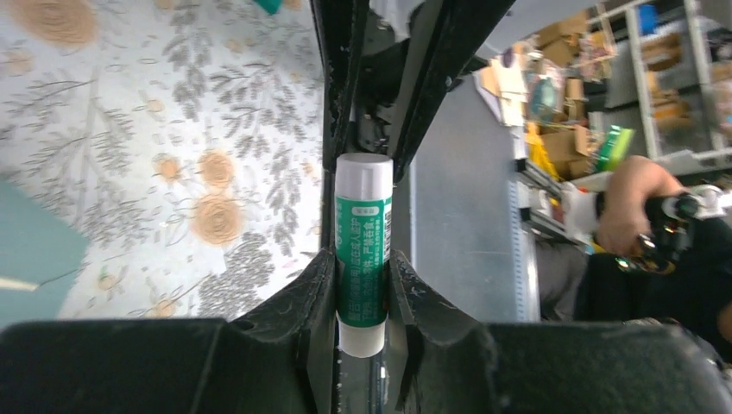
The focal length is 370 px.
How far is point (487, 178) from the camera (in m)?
0.696
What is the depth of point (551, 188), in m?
0.922
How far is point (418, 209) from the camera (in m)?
0.510
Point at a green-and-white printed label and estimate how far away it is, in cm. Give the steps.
Pixel: (362, 216)
Edges: (340, 261), (385, 262)
Size in the image = sqrt((385 - 340)^2 + (262 - 261)^2) = 45 px
True size ≈ 1.5 cm
Distance from the camera = focal length * true size / size in the image = 370 * 1.5 / 45 = 12.3 cm
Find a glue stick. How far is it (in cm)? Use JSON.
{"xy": [364, 170], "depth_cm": 11.6}
